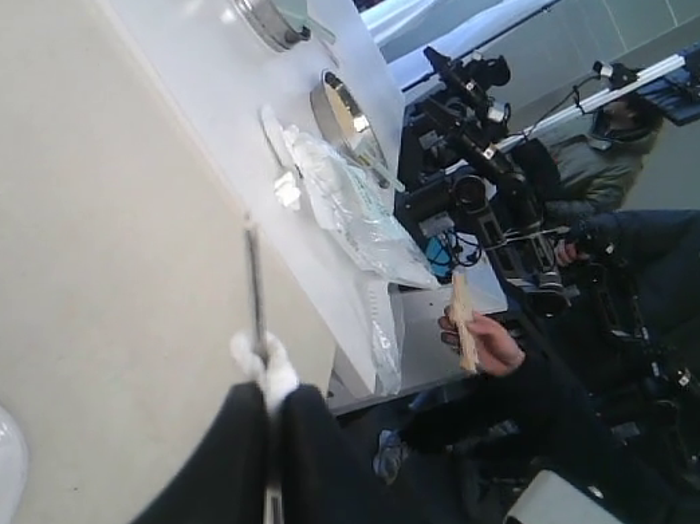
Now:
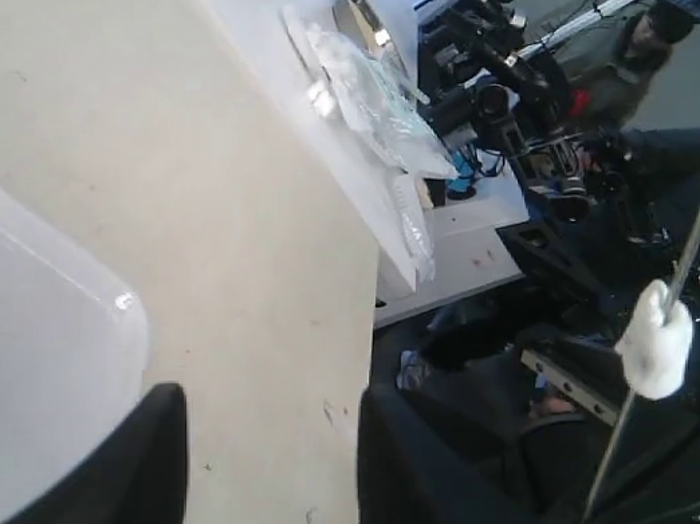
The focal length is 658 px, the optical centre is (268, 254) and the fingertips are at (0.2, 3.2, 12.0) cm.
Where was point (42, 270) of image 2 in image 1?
out of view
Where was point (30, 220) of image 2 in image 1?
out of view
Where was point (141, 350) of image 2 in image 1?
[11, 495]
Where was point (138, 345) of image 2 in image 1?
[8, 489]
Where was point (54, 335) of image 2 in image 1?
out of view
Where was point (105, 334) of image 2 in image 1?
out of view
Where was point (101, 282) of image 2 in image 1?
out of view
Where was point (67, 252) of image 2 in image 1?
out of view
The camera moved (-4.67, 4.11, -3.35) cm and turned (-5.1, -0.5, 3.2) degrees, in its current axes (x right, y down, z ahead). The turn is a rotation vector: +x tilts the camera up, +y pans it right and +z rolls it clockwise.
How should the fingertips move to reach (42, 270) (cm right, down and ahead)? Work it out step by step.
In image 1: out of view, so can't triangulate
Depth by eye ≈ 34.6 cm
Right of the camera = (x - centre x) * depth / focal length = (42 - 268) * 34.6 / 658 = -11.9 cm
Down from the camera = (y - centre y) * depth / focal length = (270 - 254) * 34.6 / 658 = 0.8 cm
From the fingertips = (right, down, depth) - fingertips = (-11.9, 0.8, 34.6) - (0.2, 3.2, 12.0) = (-12.1, -2.4, 22.6) cm
Between the fingers? no
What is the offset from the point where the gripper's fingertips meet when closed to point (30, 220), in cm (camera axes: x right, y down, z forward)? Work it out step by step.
In image 1: out of view, so can't triangulate
Depth by eye ≈ 34.6 cm
Right of the camera = (x - centre x) * depth / focal length = (30 - 268) * 34.6 / 658 = -12.5 cm
Down from the camera = (y - centre y) * depth / focal length = (220 - 254) * 34.6 / 658 = -1.8 cm
From the fingertips = (right, down, depth) - fingertips = (-12.5, -1.8, 34.6) - (0.2, 3.2, 12.0) = (-12.7, -5.0, 22.6) cm
Between the fingers? no
